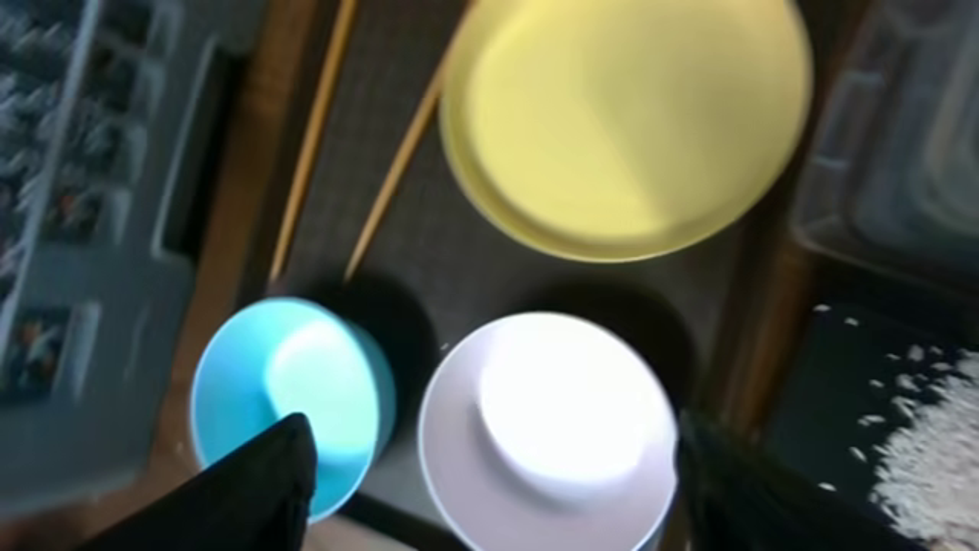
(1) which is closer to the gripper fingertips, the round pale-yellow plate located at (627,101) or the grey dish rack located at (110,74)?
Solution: round pale-yellow plate
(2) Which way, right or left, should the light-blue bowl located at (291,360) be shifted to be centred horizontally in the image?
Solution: right
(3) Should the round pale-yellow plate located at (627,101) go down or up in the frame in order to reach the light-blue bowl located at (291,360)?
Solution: down
